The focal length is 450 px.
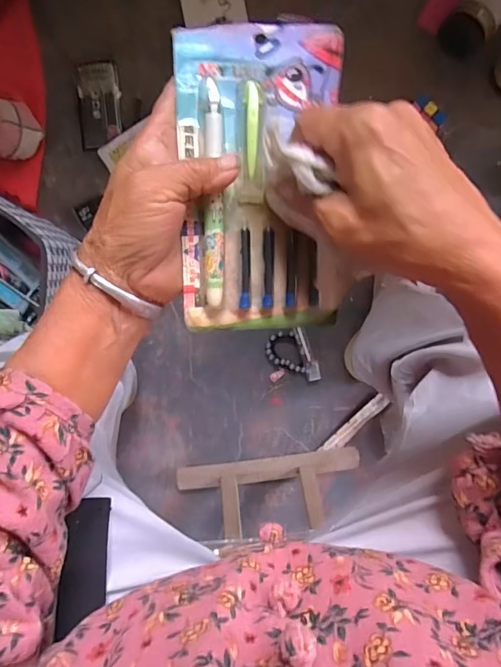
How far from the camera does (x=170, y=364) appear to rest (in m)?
0.72

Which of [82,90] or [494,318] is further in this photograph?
[82,90]

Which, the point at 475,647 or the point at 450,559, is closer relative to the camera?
the point at 475,647

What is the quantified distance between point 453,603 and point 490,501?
0.216 feet

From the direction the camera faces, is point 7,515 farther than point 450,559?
No

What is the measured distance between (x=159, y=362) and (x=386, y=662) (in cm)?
57.7

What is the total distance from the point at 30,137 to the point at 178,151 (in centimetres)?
53.4

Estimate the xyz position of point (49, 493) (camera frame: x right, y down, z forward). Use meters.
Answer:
(-0.104, 0.083, 0.235)

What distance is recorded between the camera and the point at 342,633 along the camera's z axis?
0.21m

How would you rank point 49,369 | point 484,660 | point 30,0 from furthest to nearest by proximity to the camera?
point 30,0
point 49,369
point 484,660

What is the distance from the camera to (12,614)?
0.660 feet

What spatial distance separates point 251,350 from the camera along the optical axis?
71.3 centimetres

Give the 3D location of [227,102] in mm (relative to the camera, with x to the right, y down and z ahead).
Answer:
(-13, -131, 256)

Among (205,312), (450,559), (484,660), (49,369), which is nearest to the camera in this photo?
(484,660)

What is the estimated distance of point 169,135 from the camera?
250mm

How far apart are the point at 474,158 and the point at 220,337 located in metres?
0.47

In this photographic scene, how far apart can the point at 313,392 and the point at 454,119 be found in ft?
1.52

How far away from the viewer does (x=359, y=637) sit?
205mm

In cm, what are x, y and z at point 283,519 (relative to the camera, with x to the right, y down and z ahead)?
(5.4, 30.2, 73.4)

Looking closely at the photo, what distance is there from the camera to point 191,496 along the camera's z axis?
28.75 inches

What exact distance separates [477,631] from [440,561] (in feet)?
0.34

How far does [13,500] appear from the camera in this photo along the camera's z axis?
0.22m

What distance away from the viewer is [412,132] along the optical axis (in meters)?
0.20
